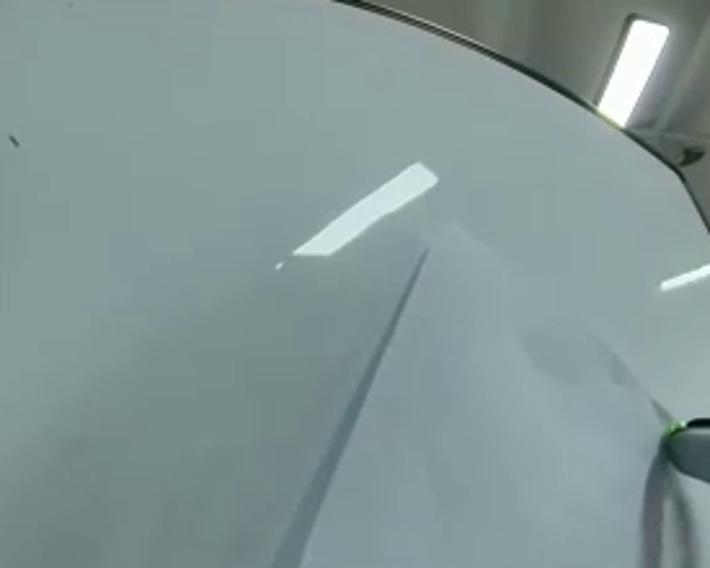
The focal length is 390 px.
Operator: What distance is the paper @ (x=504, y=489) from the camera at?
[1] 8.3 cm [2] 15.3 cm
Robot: [2] 15.3 cm
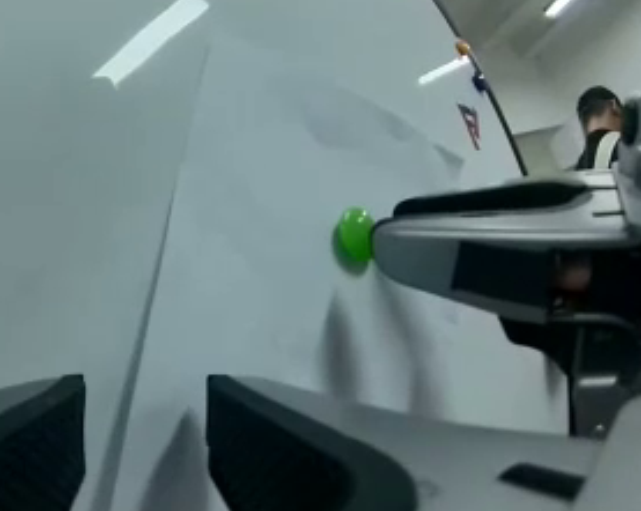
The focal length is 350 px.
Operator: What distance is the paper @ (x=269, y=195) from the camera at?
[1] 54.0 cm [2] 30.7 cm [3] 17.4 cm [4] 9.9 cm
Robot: [3] 17.4 cm
